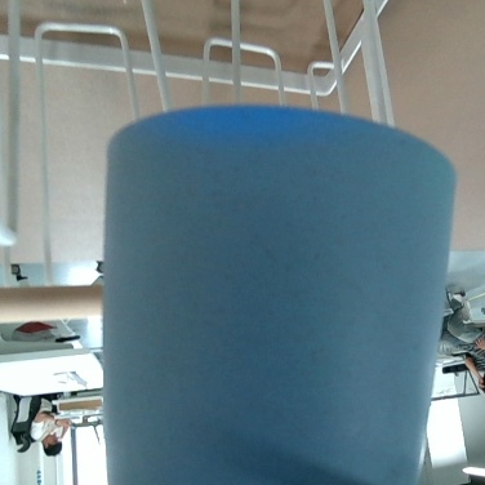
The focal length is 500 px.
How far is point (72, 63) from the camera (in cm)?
28.1
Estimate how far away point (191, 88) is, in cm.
31.9
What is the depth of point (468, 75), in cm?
36.4
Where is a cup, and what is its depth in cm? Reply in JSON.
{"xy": [267, 361], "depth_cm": 8.2}
